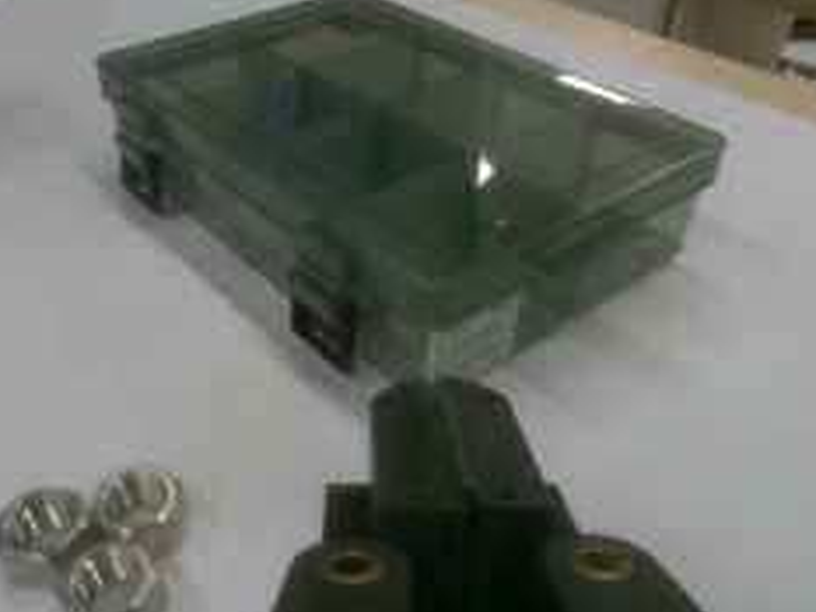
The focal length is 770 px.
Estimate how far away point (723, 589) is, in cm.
17.9
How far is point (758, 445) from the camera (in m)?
0.212
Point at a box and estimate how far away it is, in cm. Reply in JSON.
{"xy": [450, 190], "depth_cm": 24.0}
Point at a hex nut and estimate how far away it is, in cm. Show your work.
Position in the image: (40, 529)
Opposite edges: (20, 497), (65, 564)
Span in the image = sqrt((65 - 20)^2 + (564 - 497)^2) = 81 px
True span: about 1.9 cm
Distance = focal length * true span / span in the image = 770 * 1.9 / 81 = 18.1 cm
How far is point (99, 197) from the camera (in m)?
0.300
